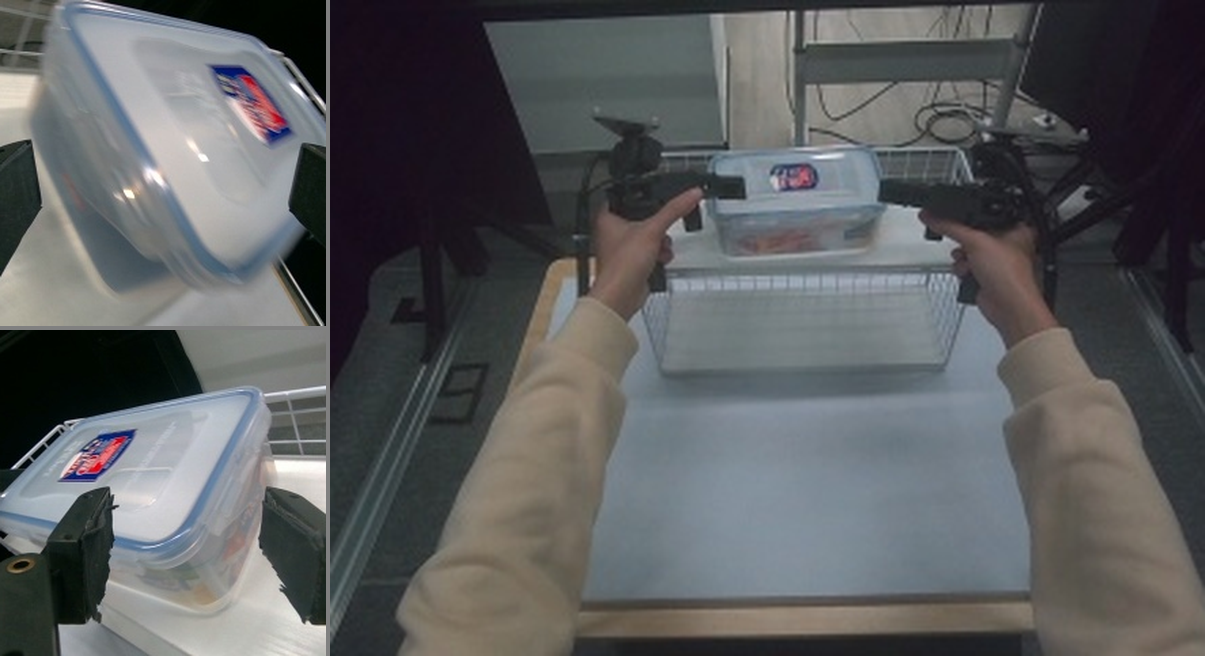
Q: Estimate depth: pixel 4,118.
A) 0.188 m
B) 0.357 m
A: B) 0.357 m
Q: Tell me how far into the scene pixel 41,261 sits, measured from the camera.
A) 0.618 m
B) 0.302 m
A: B) 0.302 m
Q: From the camera, how far is pixel 198,313?
A) 1.467 m
B) 0.764 m
C) 0.207 m
D) 0.398 m
A: D) 0.398 m
Q: Could you estimate how far pixel 227,307 is from the camera?
A) 0.433 m
B) 0.099 m
C) 0.207 m
A: A) 0.433 m
Q: Give the depth of pixel 1,249 relative to the camera.
A) 0.075 m
B) 0.157 m
A: A) 0.075 m
Q: Which one is more distant from the lens: pixel 66,247 or pixel 309,172?
A) pixel 309,172
B) pixel 66,247
A: B) pixel 66,247
